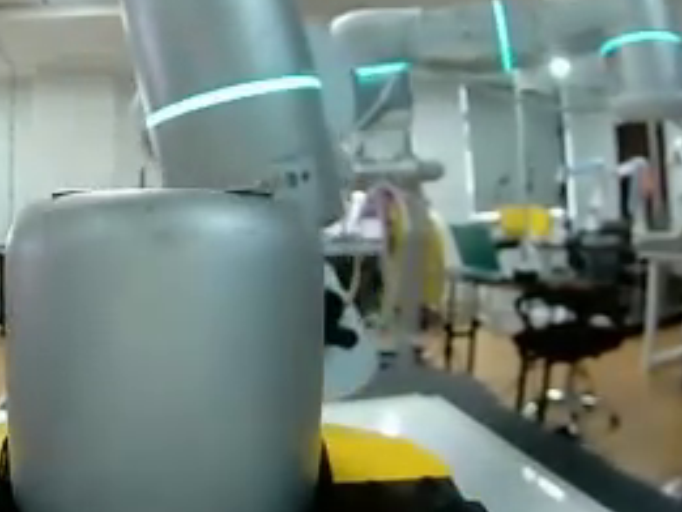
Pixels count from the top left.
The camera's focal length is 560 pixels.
Would you say the point at (505,43) or the point at (469,481) is farther from the camera?
1. the point at (505,43) 2. the point at (469,481)
1. the point at (505,43)
What's the depth of the point at (95,160) in this frame?
1. 75 cm 2. 247 cm 3. 446 cm 4. 136 cm
3. 446 cm
For this photo, is the point at (395,288) or the point at (455,181) closer to the camera?
1. the point at (455,181) 2. the point at (395,288)
2. the point at (395,288)
What is the distance between the point at (505,43) and the point at (393,259), measured point to point?
1. 123 cm 2. 177 cm
2. 177 cm
